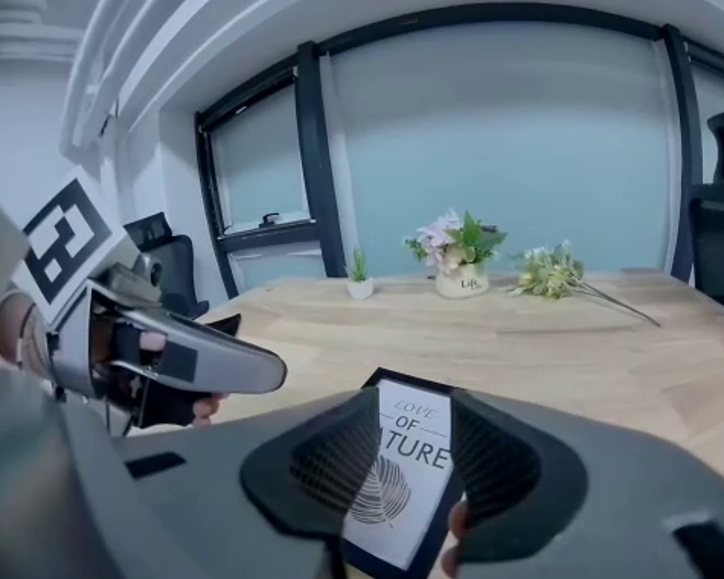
Prompt: distance from camera to pixel <326, 337>? Use centimeters.
Response: ~43.4 centimetres

Prompt: Could you estimate how far pixel <371, 116> is from the camera? Use centimeters.
Response: ~86.3 centimetres

Prompt: So how far away from us is pixel <412, 427> in this picture? Use centimeters.
Response: ~21.4 centimetres

Prompt: Which has more distance from the camera: pixel <387, 387> or pixel <500, 290>?
Response: Pixel <500, 290>

Prompt: How far away does pixel <427, 354> sit from the point where this was shot? Use centimeters.
Response: ~32.8 centimetres

Prompt: Distance, pixel <450, 355> to pixel <500, 290>? Use centimeters.
Response: ~26.3 centimetres

Prompt: Please report the distance between the lens and pixel <450, 355>. Use centimeters.
Response: ~31.2 centimetres

